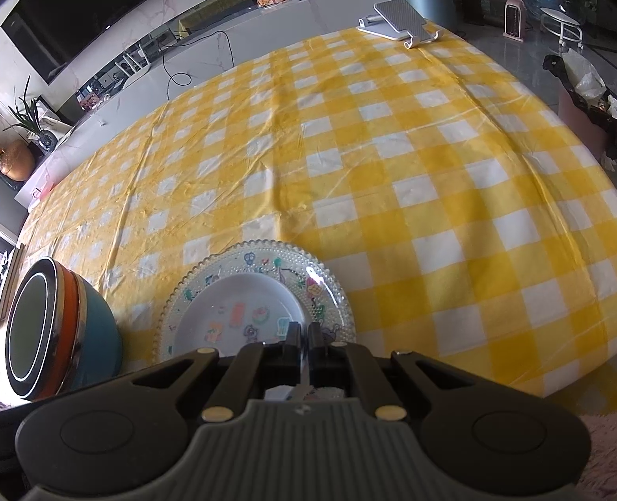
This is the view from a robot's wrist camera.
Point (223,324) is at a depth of 0.17m.
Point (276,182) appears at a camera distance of 0.26m.
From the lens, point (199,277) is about 0.19m away.
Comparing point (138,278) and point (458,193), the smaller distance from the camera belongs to point (458,193).
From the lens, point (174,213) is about 0.29m away.
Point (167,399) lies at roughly 0.06m from the camera.
